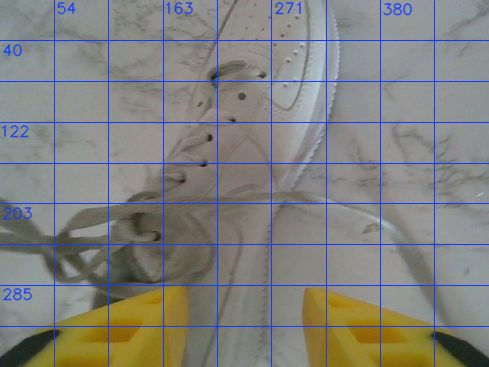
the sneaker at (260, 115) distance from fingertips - 9.1 centimetres
